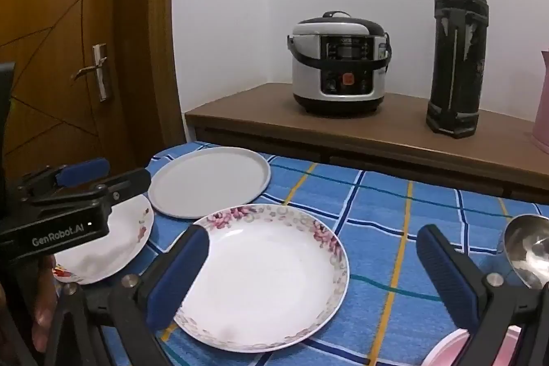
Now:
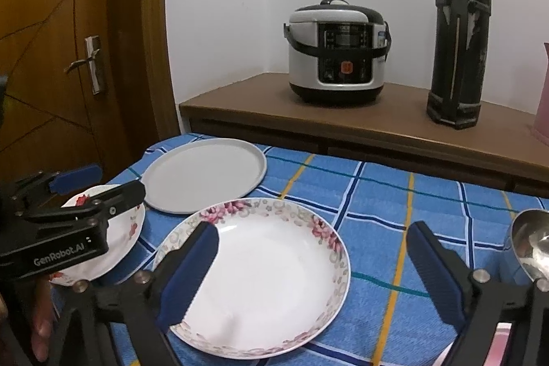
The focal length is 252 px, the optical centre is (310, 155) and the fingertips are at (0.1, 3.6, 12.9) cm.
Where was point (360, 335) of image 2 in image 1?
[358, 332]
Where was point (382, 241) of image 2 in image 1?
[380, 245]
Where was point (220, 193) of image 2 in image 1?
[225, 199]
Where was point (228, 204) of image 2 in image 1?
[234, 210]
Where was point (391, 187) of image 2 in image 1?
[390, 194]
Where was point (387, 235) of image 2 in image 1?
[385, 239]
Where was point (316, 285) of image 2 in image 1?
[315, 285]
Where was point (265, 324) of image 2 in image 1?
[266, 321]
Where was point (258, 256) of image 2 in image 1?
[262, 259]
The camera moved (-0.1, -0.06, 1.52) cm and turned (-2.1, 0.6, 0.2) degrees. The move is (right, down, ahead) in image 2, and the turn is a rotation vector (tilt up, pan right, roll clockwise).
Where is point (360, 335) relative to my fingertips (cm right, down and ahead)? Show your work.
Same point in image 1: (358, 332)
Lens distortion: large, but it has little effect on this depth
With the camera's turn undone = (358, 332) rotated by (2.1, -0.6, -0.2) degrees = (355, 318)
Shift in y = 318 − 335 = -17 px
Pixels from centre = 318 − 155 = 163 px
Depth = (focal length × move down − pixels from centre × move ahead) ÷ shift = (252 × (-0.06) − 163 × 1.52) ÷ (-17) = (-15.12 − 247.76) ÷ (-17) = -262.88 ÷ (-17) = 15.5 cm
Right of the camera ≈ 3.8 cm
Down from the camera ≈ 13.9 cm
Offset = (right, down, depth) − fingertips = (3.8, 13.9, 15.5) − (0.1, 3.6, 12.9) = (3.7, 10.3, 2.6) cm
If I closed now, would that point be between the fingertips? no
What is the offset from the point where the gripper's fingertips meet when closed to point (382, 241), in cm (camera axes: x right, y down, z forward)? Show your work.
Same point in image 1: (380, 245)
Lens distortion: small
With the camera's turn undone = (380, 245) rotated by (2.1, -0.6, -0.2) degrees = (377, 234)
Shift in y = 234 − 241 = -7 px, too small to triangulate
Depth ≈ 24.3 cm
Right of the camera ≈ 7.5 cm
Down from the camera ≈ 9.0 cm
Offset = (right, down, depth) − fingertips = (7.5, 9.0, 24.3) − (0.1, 3.6, 12.9) = (7.4, 5.4, 11.4) cm
If I closed now, would that point be between the fingertips? no
